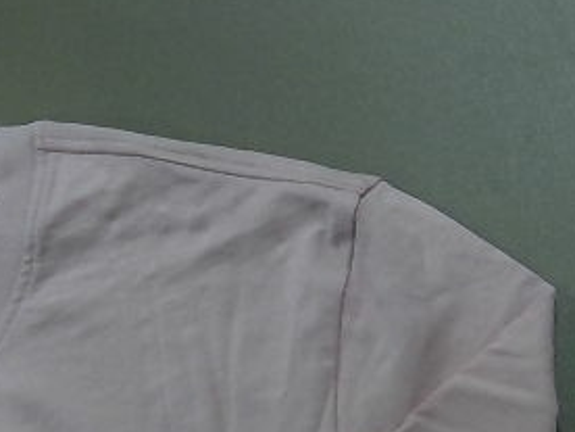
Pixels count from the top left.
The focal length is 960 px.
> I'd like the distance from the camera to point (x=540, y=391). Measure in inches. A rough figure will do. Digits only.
11
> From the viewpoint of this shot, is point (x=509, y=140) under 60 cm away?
yes
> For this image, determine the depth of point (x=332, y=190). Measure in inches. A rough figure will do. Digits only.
13
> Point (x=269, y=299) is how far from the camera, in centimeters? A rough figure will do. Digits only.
32
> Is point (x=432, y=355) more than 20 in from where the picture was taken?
no
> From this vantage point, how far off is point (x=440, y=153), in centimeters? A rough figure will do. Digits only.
32
